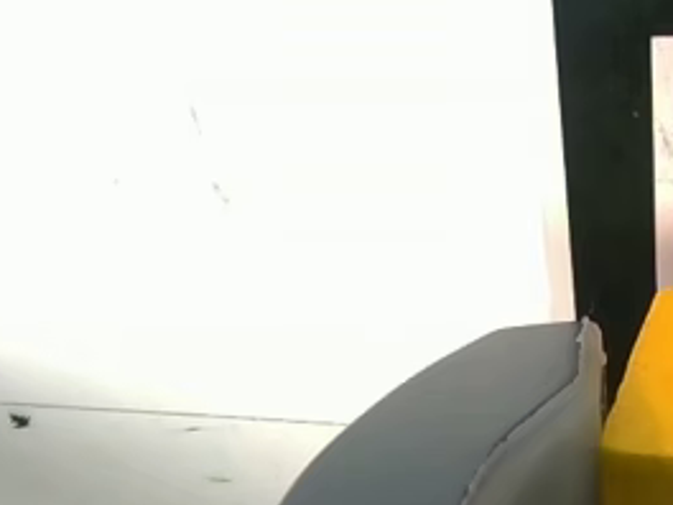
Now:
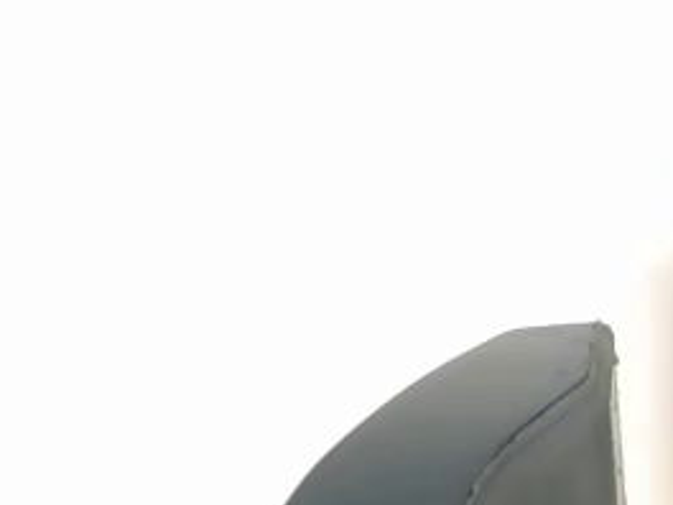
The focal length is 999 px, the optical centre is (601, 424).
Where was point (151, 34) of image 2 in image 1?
out of view
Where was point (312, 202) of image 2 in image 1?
out of view
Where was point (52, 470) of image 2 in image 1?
out of view
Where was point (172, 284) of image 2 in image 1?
out of view
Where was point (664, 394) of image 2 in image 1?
out of view
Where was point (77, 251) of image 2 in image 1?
out of view
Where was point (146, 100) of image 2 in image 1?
out of view
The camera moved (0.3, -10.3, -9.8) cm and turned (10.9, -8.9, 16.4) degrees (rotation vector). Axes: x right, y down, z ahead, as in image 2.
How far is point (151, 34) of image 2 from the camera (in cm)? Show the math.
In image 1: out of view, so can't triangulate
Depth by eye: about 22.9 cm
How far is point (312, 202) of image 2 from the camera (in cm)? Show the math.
In image 1: out of view, so can't triangulate
Depth by eye: about 24.2 cm
